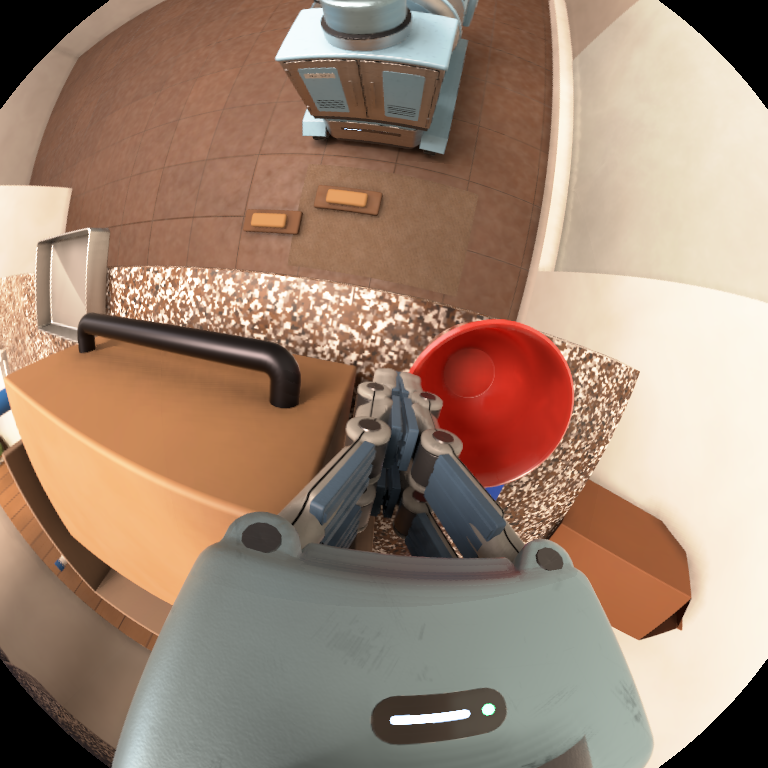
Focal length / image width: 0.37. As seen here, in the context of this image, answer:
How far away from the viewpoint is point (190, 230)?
3.219 feet

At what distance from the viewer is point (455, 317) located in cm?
22.5

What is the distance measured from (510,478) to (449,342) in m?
0.109

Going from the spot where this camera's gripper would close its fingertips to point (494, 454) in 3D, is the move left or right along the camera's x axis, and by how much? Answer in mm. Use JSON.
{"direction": "right", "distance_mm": 78}

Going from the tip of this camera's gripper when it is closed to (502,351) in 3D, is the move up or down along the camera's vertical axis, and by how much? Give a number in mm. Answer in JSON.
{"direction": "up", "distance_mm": 46}

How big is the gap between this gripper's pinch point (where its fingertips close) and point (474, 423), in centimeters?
10.9

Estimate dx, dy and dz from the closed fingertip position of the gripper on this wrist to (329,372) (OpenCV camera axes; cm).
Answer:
(-4.0, -2.9, 4.3)

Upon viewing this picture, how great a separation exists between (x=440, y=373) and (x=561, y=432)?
109 millimetres

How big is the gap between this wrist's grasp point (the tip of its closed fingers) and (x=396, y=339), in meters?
0.104

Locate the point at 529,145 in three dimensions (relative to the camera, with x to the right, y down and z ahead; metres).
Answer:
(0.635, -1.041, 0.814)

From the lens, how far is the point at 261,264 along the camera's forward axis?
41.48 inches

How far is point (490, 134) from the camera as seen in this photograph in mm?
814

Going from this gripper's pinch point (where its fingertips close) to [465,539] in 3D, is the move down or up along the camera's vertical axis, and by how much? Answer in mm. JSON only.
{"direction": "down", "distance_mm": 23}

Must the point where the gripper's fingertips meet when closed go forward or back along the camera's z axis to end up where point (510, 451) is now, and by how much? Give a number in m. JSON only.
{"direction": "forward", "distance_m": 0.041}

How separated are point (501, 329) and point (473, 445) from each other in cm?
9.1

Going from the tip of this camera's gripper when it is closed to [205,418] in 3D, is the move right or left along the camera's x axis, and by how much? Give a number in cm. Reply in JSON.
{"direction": "left", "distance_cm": 8.2}

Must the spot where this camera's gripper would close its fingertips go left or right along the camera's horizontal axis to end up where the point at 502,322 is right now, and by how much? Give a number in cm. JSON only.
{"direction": "right", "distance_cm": 5.9}

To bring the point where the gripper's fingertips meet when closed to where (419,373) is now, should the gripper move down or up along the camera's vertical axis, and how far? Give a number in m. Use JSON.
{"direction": "up", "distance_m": 0.028}

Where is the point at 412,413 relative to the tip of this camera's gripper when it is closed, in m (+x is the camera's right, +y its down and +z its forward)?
(0.008, -0.009, -0.038)

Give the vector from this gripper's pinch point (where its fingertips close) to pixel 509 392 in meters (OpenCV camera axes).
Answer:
(0.100, -0.014, 0.072)
